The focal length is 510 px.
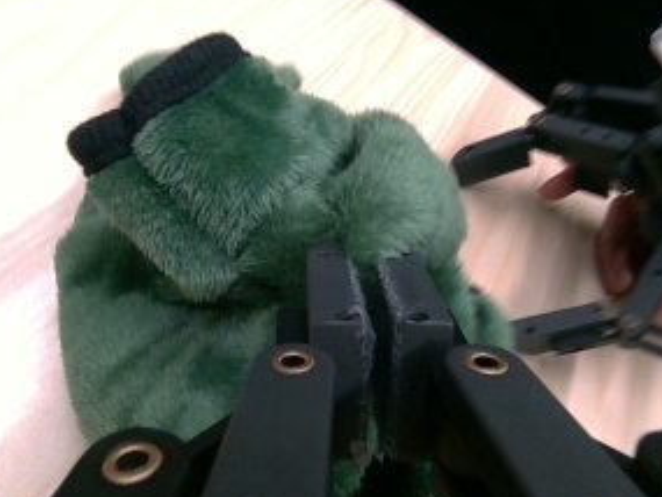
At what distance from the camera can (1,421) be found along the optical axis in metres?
0.14

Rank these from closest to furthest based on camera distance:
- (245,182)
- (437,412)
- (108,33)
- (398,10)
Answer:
(437,412) < (245,182) < (108,33) < (398,10)

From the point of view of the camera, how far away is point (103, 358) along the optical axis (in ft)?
0.43

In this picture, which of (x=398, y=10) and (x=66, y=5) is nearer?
(x=66, y=5)

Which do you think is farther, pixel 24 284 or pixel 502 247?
pixel 502 247

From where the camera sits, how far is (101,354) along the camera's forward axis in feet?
0.44

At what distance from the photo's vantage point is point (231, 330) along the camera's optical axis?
0.14 meters

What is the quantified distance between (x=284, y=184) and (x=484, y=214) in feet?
0.57

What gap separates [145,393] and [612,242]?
25.5 cm

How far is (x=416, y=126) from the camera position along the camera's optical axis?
0.29 metres

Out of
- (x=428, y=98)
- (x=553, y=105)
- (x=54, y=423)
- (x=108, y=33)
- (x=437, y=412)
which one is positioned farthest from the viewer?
(x=428, y=98)

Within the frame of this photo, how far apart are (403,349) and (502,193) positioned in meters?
0.23

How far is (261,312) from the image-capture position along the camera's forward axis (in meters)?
0.14

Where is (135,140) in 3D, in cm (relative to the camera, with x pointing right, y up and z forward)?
(-5.0, 2.8, 12.8)

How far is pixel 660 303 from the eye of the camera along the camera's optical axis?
196 mm

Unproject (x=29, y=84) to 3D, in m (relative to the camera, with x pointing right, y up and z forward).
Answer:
(-0.128, 0.070, 0.209)

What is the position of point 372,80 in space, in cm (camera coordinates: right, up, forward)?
(2.5, 10.1, 30.4)

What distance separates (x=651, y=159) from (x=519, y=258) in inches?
3.00

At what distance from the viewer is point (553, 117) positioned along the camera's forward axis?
25.7 cm

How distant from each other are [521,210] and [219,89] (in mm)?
203

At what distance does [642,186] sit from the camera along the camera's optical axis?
0.23m

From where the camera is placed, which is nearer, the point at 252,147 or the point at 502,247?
the point at 252,147

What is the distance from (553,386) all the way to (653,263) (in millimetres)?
67
